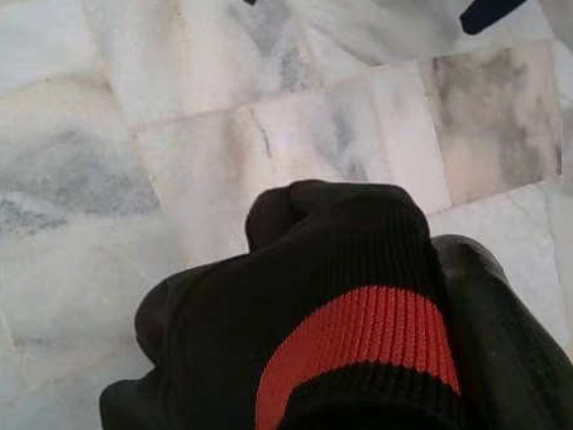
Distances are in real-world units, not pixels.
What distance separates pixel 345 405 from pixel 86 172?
2.523 ft

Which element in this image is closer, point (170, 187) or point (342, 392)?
point (342, 392)

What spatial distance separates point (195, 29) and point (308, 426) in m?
0.89

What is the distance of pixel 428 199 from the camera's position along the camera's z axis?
907mm

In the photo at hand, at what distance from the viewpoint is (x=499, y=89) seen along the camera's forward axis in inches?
40.26

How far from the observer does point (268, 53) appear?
0.91 metres

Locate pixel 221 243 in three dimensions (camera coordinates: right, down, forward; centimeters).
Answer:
(-9.7, 4.4, 79.4)

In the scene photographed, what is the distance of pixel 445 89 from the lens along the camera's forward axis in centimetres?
98.6

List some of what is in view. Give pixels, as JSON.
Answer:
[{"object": "red collar band", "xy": [356, 329]}]

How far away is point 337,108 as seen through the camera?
2.987ft

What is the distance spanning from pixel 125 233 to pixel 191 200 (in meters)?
0.11

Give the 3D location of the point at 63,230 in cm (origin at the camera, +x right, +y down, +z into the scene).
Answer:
(-31.0, 2.3, 74.6)

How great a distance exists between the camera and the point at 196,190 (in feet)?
2.65

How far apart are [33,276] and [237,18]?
531 millimetres

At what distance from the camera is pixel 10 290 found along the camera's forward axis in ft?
2.33

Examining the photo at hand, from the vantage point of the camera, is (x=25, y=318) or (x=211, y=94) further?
(x=211, y=94)

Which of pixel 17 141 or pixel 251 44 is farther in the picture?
pixel 251 44

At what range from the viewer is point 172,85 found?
845 mm
